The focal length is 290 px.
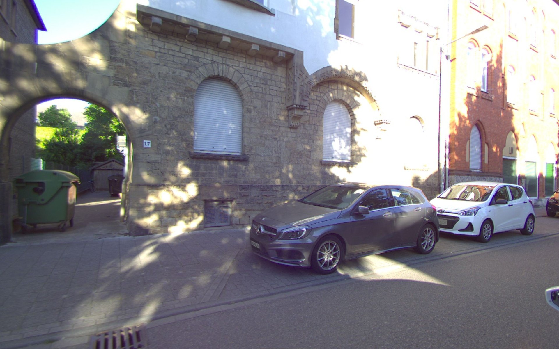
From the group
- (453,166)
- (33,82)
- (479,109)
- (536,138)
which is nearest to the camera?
(33,82)

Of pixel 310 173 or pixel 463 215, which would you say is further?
pixel 310 173

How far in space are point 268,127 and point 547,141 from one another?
20813mm

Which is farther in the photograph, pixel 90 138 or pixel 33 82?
pixel 90 138

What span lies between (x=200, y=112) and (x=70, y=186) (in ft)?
12.3

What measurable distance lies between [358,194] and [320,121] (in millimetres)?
4787

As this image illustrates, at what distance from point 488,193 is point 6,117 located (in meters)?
11.3

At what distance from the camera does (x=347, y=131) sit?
33.5 ft

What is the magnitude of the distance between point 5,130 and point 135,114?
2.41m

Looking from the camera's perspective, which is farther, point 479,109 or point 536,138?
point 536,138

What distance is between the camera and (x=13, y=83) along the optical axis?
5.58m

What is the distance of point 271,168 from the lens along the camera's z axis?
27.7 feet

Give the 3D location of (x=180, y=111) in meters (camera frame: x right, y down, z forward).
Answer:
(-2.51, -1.57, 7.13)

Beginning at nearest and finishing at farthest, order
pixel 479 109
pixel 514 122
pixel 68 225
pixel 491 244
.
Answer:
pixel 491 244 < pixel 68 225 < pixel 479 109 < pixel 514 122

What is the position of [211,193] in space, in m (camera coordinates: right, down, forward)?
(-1.82, 0.42, 7.47)

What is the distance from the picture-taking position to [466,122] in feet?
44.0

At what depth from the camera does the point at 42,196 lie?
6.52 meters

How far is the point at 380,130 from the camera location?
34.7ft

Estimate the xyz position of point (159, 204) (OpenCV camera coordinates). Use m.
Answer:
(-2.94, 0.64, 6.88)

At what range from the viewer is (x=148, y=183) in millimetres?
6805

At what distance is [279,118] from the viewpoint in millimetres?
8616

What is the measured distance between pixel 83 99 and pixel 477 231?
9.88 metres

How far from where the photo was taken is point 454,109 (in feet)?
42.4
